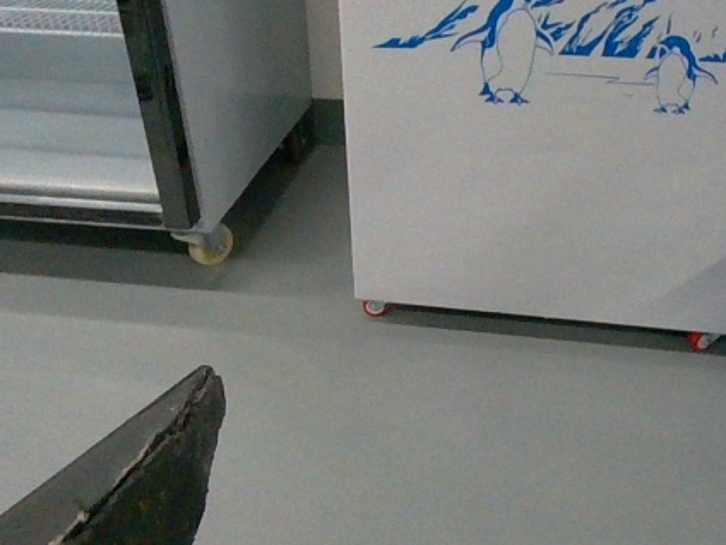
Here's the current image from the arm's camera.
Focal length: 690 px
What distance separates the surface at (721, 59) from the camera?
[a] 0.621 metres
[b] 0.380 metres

a

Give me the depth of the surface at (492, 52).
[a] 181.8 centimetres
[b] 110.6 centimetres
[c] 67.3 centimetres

c

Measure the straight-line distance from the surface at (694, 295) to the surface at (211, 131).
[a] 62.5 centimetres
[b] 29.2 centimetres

a

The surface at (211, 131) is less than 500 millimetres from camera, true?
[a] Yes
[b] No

b

